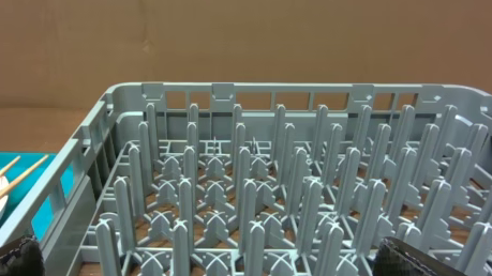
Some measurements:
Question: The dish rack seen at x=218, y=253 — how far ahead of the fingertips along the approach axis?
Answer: 16.5cm

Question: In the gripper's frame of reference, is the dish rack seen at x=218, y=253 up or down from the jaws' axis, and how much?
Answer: down 16.0cm

